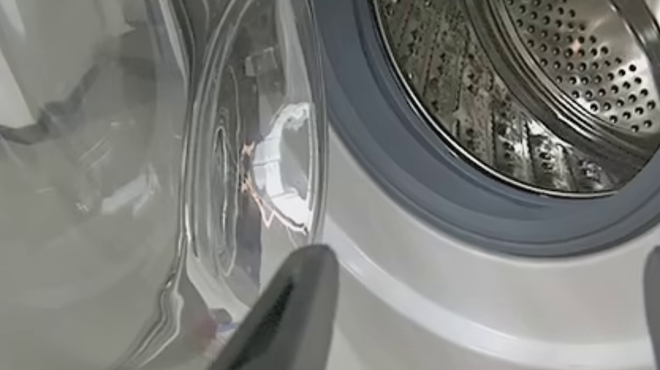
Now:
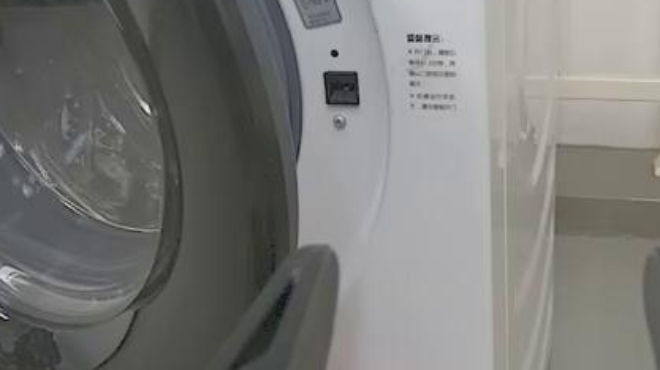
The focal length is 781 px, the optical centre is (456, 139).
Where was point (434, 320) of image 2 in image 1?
out of view
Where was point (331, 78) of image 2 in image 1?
out of view
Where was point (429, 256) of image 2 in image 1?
out of view
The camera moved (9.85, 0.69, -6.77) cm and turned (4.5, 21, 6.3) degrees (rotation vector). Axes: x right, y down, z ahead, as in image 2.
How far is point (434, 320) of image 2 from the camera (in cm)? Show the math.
In image 1: out of view, so can't triangulate
Depth ≈ 51.0 cm
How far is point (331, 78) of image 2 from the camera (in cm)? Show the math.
In image 1: out of view, so can't triangulate
Depth ≈ 48.8 cm
